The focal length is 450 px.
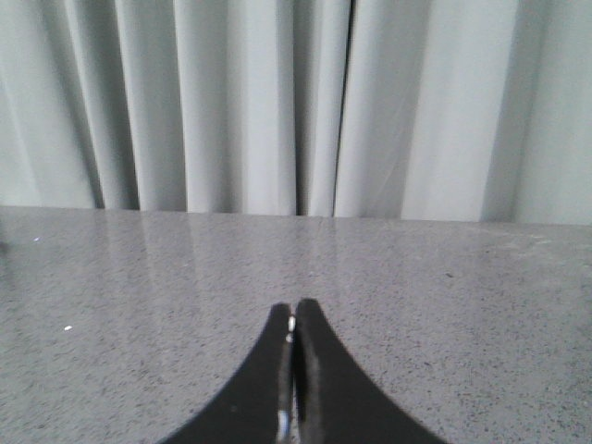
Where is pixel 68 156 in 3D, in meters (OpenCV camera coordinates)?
(-0.391, -0.094, 0.776)

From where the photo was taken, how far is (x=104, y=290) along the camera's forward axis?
1.675 feet

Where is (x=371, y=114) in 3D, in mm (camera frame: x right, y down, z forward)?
(104, -140, 651)

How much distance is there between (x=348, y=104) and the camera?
2.130 feet

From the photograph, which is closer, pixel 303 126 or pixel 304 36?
pixel 304 36

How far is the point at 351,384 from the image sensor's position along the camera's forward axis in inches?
3.01

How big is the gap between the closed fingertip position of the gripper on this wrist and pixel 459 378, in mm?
290

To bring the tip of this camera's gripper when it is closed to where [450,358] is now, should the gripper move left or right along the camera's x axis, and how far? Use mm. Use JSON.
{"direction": "right", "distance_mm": 126}

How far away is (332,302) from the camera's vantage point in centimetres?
47.6

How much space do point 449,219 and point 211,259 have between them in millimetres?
368

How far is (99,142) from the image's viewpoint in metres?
0.756

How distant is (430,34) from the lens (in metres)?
0.618

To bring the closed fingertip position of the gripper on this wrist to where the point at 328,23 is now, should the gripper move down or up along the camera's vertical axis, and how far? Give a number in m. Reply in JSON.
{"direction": "up", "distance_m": 0.282}

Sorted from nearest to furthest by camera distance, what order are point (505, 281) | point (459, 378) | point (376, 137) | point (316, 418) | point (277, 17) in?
point (316, 418) → point (459, 378) → point (505, 281) → point (277, 17) → point (376, 137)

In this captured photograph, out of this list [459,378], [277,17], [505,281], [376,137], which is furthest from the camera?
[376,137]

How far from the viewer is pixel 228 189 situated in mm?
772

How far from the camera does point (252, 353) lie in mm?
88

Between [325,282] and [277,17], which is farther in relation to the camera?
[277,17]

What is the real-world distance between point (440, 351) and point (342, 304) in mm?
111

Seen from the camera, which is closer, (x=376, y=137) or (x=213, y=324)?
(x=213, y=324)

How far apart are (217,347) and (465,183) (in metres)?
0.449

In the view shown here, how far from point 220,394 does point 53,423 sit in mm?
323

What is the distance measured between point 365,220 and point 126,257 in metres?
0.350

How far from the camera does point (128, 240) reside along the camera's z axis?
647 millimetres

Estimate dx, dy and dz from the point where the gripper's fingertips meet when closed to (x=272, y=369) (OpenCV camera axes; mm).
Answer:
(-5, -4, -36)

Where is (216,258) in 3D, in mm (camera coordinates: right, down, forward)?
(-106, 60, 585)

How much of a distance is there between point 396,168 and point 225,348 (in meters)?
0.413
